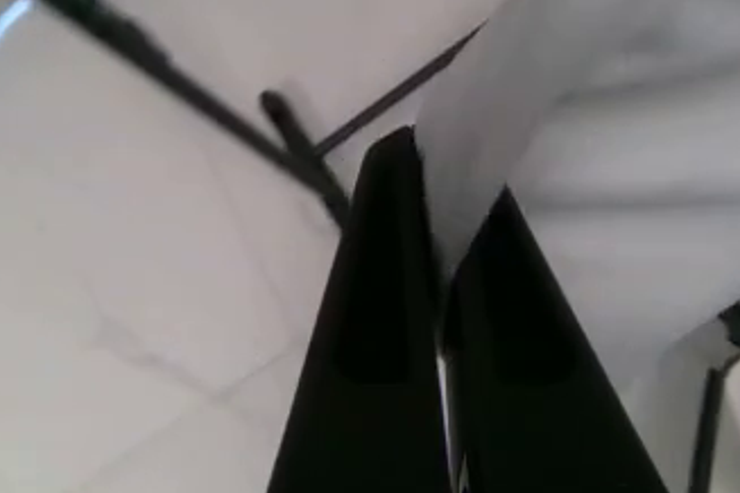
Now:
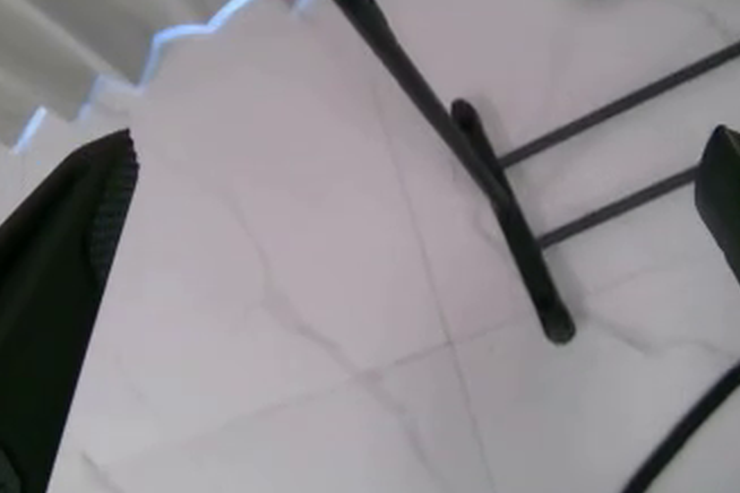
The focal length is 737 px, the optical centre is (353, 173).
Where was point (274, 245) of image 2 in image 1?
[100, 276]
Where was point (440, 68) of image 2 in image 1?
[241, 60]
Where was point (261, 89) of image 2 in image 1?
[54, 109]
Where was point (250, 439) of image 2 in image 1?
[112, 488]
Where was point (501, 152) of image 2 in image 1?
[317, 138]
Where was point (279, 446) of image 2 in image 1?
[144, 488]
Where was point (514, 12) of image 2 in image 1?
out of view
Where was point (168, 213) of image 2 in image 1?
out of view
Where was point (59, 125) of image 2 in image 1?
out of view
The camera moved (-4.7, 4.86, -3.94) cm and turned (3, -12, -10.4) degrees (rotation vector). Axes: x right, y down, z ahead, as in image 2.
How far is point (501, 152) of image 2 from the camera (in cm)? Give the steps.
Same point in image 1: (317, 138)
Lens distortion: small
Corrected for the turn = (317, 138) rotated by (-3, 12, 10.4) degrees = (475, 184)
Disparity in y = 184 - 152 = 32 px
Pixels from centre = 184 - 173 = 11 px
Depth = (focal length × move down - pixels from centre × move ahead) / disparity = (737 × 4.86 - 11 × (-3.94)) / 32 = (3581.82 - (-43.34)) / 32 = 3625.16 / 32 = 113.3 cm
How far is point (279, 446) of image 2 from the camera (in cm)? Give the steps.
Same point in image 1: (144, 488)
Lens distortion: small
Corrected for the turn = (144, 488) rotated by (-3, 12, 10.4) degrees = (245, 491)
Disparity in y = 491 - 446 = 45 px
Pixels from centre = 491 - 173 = 318 px
Depth = (focal length × move down - pixels from centre × move ahead) / disparity = (737 × 4.86 - 318 × (-3.94)) / 45 = (3581.82 - (-1252.92)) / 45 = 4834.74 / 45 = 107.4 cm
